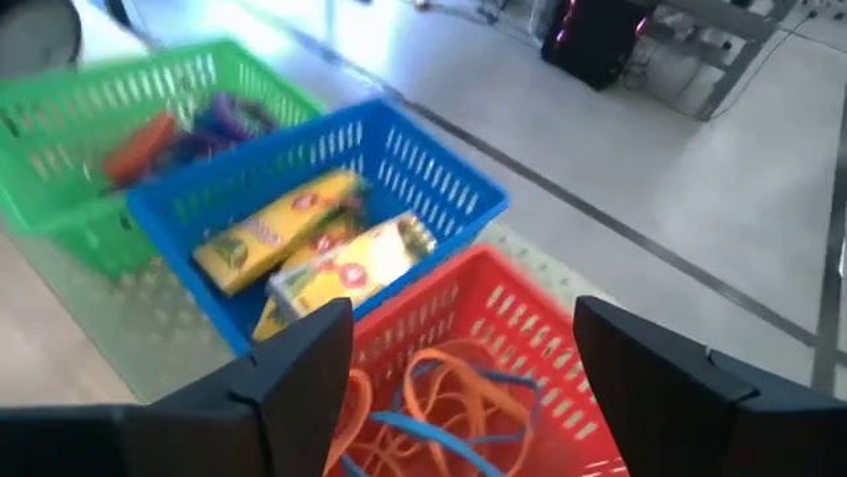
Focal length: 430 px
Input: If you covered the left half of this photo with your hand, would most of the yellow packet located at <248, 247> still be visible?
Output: no
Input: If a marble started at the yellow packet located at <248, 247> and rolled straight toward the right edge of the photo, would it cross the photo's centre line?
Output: yes
